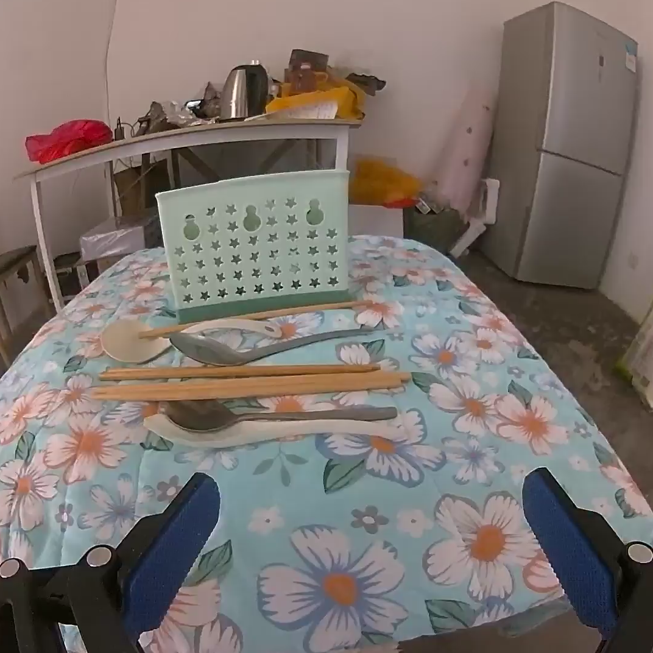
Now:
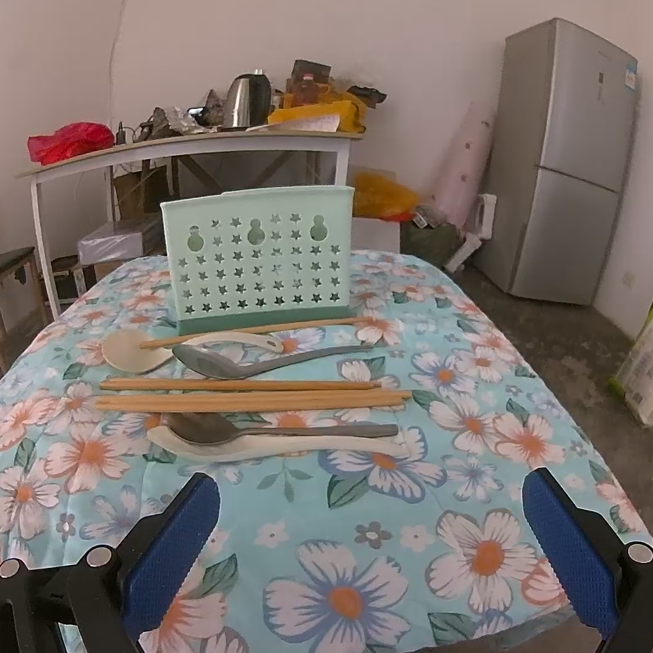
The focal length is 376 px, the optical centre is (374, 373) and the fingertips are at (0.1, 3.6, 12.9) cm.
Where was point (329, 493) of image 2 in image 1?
[326, 477]
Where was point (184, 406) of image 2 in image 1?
[182, 394]
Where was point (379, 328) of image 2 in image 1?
[378, 311]
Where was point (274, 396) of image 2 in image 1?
[271, 381]
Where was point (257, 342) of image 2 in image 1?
[256, 328]
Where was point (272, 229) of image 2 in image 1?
[268, 215]
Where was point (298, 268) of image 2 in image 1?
[296, 253]
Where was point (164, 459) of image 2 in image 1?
[161, 447]
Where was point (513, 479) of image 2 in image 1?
[515, 460]
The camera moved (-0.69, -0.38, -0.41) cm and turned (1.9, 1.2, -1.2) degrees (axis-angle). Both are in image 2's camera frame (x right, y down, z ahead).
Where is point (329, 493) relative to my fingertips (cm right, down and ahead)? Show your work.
In image 1: (326, 477)
Lens distortion: small
With the camera's turn undone = (326, 477) rotated by (-1.9, -1.2, 1.2) degrees = (315, 490)
Shift in x = 315 - 329 = -14 px
Pixels from centre = 315 - 374 = -59 px
Depth = (focal length * move right - pixels from centre * move ahead) / shift = (376 * (-0.69) - (-59) * (-0.41)) / (-14) = (-259.44 - 24.19) / (-14) = -283.63 / (-14) = 20.3 cm
Right of the camera ≈ -2.5 cm
Down from the camera ≈ 6.8 cm
Offset = (right, down, depth) - fingertips = (-2.5, 6.8, 20.3) - (0.1, 3.6, 12.9) = (-2.6, 3.2, 7.4) cm
Between the fingers? no
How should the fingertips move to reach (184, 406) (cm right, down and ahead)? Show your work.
In image 1: (182, 394)
Lens distortion: too large to triangulate
Depth ≈ 24.3 cm
Right of the camera ≈ -13.6 cm
Down from the camera ≈ 2.4 cm
Offset = (right, down, depth) - fingertips = (-13.6, 2.4, 24.3) - (0.1, 3.6, 12.9) = (-13.7, -1.2, 11.4) cm
Between the fingers? no
